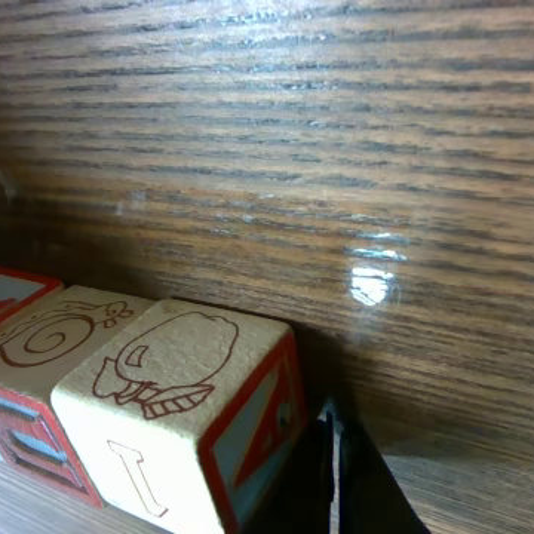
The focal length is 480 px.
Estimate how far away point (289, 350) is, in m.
0.09
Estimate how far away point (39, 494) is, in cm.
20.8
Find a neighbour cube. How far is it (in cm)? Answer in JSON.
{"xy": [5, 377], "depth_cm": 8.5}
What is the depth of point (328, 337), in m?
0.09
